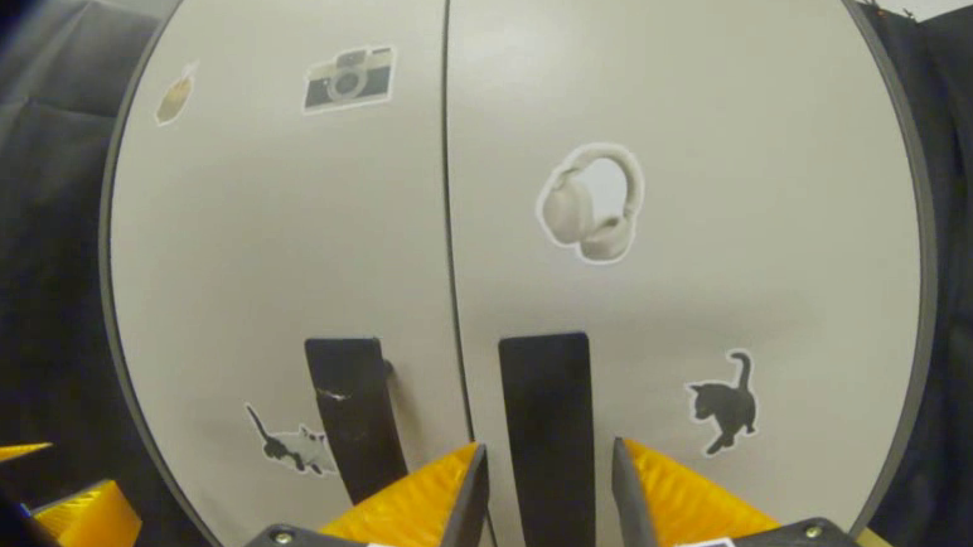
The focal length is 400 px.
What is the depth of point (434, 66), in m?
0.158
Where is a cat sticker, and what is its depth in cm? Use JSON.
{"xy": [726, 402], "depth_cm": 16.6}
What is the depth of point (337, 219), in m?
0.160
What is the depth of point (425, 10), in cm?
15.7
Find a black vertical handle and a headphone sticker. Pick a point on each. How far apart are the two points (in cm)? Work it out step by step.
Black vertical handle: at (345, 358), depth: about 13.5 cm
Headphone sticker: at (564, 209), depth: about 16.1 cm
Difference in the image plane: about 10.4 cm
Depth difference = 16.1 - 13.5 = 2.6 cm
Distance = sqrt(difference in the image plane^2 + depth difference^2) = sqrt(10.4^2 + 2.6^2) = 10.7 cm
